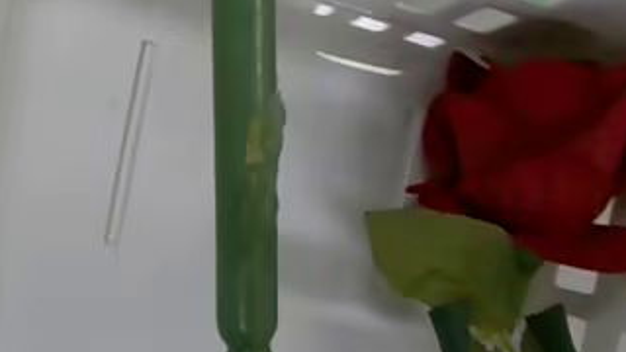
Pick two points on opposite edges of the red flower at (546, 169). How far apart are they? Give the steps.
True size ~ 6.3 cm
Edge pixels: (530, 249), (568, 62)
Size in pixels = sqrt((568 - 530)**2 + (249 - 62)**2) = 191 px
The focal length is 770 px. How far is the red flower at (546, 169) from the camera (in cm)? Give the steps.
Depth = focal length * true size / size in pixels = 770 * 6.3 / 191 = 25.4 cm
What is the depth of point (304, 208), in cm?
29.6
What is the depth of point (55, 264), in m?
0.27
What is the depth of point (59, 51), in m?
0.27
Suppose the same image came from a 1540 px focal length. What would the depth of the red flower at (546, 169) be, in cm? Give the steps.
Depth = focal length * true size / size in pixels = 1540 * 6.3 / 191 = 50.8 cm
